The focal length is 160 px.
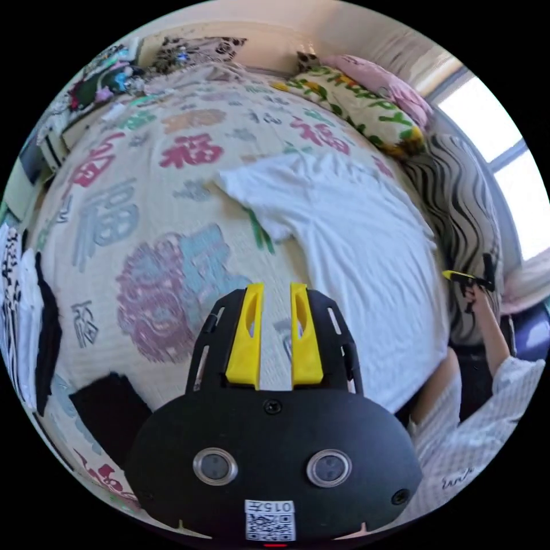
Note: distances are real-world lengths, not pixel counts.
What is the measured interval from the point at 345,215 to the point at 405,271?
0.891ft

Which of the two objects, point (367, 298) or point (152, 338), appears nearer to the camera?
point (152, 338)

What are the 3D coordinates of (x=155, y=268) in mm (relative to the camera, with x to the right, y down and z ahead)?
(-194, -19, 213)

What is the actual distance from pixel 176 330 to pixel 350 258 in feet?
1.162

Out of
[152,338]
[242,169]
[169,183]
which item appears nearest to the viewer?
[152,338]

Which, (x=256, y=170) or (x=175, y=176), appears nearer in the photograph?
(x=175, y=176)

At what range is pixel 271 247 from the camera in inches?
11.07

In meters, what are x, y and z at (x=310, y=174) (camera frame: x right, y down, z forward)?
(0.087, -0.273, 0.355)

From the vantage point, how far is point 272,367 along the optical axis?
0.235m

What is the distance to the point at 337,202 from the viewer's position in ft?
1.172

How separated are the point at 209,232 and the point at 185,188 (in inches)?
4.83

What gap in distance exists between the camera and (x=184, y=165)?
0.880 feet

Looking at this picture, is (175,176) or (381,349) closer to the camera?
(175,176)

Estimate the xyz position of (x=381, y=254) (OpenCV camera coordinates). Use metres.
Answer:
(0.279, -0.070, 0.371)

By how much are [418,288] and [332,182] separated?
0.444 meters

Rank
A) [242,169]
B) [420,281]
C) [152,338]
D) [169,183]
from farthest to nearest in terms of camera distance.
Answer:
[420,281] > [242,169] > [169,183] > [152,338]

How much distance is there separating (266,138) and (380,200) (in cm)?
42.0

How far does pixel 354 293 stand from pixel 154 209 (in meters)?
0.429

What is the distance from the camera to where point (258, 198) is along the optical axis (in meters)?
0.298

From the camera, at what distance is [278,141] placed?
1.192 feet

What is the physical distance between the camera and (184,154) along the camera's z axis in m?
0.274

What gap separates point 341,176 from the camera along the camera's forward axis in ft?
1.302

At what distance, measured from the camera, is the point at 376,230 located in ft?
1.273
